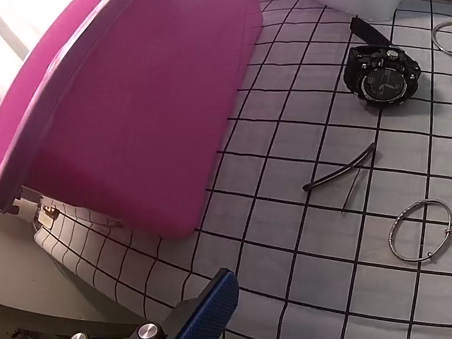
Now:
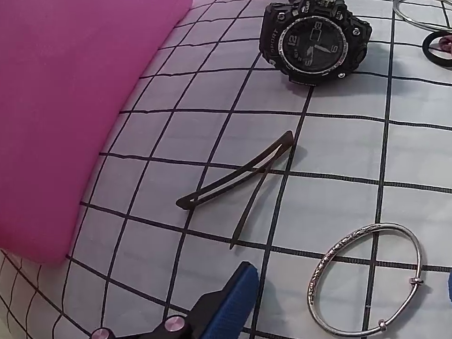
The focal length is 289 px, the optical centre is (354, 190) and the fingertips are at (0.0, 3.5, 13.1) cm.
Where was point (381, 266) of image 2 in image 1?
[428, 223]
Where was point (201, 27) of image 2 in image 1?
[280, 47]
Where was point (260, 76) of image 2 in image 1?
[342, 98]
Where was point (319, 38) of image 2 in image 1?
[388, 79]
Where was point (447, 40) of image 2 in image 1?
out of view
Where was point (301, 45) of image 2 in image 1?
[375, 83]
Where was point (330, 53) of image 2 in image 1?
[395, 89]
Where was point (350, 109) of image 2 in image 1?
[407, 126]
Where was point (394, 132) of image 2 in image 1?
[435, 142]
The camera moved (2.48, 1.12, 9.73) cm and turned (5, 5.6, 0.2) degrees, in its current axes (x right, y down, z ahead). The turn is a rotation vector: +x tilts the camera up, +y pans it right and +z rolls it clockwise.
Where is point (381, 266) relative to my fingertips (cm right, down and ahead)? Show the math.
Same point in image 1: (428, 223)
Lens distortion: too large to triangulate
Depth ≈ 12.2 cm
Right of the camera = (x − centre x) × depth ÷ focal length = (381 − 354) × 12.2 ÷ 289 = 1.1 cm
Down from the camera = (y − centre y) × depth ÷ focal length = (266 − 190) × 12.2 ÷ 289 = 3.2 cm
From the fingertips = (right, down, depth) − fingertips = (1.1, 3.2, 12.2) − (0.0, 3.5, 13.1) = (1.1, -0.3, -0.9) cm
Is that point where the fingertips would close? yes
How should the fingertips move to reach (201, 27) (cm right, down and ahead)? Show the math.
Same point in image 1: (280, 47)
Lens distortion: too large to triangulate
Depth ≈ 21.2 cm
Right of the camera ≈ -14.4 cm
Down from the camera ≈ -15.4 cm
From the fingertips = (right, down, depth) − fingertips = (-14.4, -15.4, 21.2) − (0.0, 3.5, 13.1) = (-14.4, -18.9, 8.1) cm
Is that point where the fingertips would close? no
